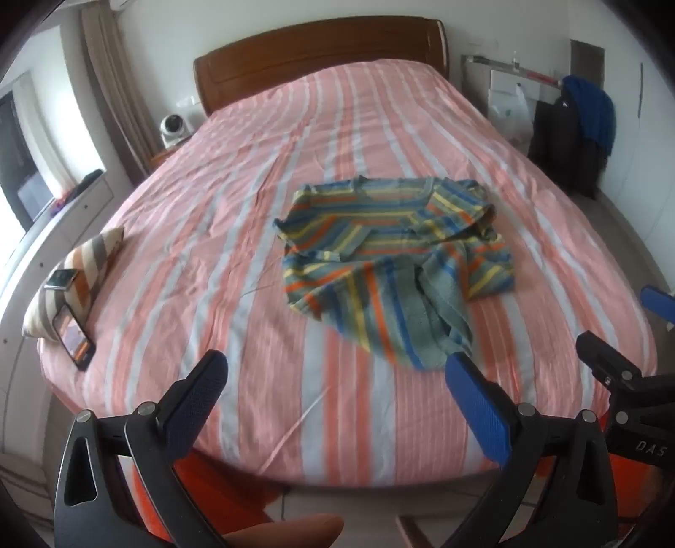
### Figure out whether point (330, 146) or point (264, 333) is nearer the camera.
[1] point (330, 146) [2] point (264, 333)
2

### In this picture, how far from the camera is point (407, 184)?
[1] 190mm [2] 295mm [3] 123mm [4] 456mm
4

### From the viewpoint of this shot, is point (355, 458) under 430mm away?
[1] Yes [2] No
1

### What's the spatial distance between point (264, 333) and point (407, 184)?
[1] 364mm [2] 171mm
1

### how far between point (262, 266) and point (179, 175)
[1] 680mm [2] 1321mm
1

